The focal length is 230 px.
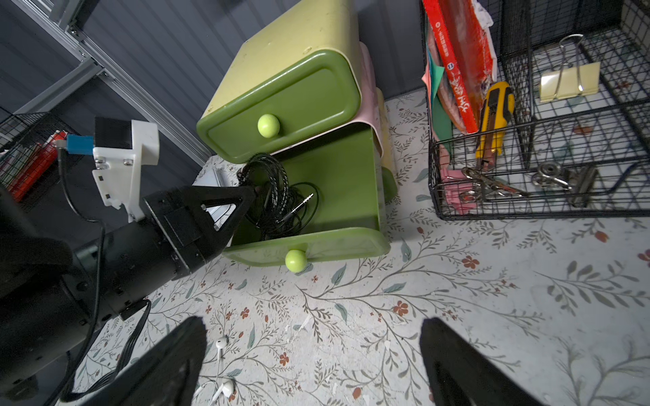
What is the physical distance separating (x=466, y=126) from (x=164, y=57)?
0.700m

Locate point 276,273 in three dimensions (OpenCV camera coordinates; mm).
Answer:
(-66, 118, 386)

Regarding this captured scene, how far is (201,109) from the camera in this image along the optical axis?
69.7 cm

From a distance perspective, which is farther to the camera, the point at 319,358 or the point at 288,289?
the point at 288,289

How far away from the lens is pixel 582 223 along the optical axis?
0.226 m

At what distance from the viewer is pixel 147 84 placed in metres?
0.675

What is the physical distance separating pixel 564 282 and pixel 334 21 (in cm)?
32.1

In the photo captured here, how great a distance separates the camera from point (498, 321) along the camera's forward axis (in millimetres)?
217

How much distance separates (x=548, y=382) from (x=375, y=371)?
0.142m

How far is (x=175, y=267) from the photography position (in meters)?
0.190

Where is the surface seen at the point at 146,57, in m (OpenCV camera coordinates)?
(-0.444, -0.350, 0.600)

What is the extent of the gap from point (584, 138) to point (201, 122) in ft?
1.482

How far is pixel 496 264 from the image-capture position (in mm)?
242

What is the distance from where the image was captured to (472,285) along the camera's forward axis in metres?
0.242

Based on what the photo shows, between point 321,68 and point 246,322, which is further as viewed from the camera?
point 246,322

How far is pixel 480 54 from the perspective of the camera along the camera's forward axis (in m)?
0.344

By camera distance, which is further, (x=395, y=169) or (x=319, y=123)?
(x=395, y=169)
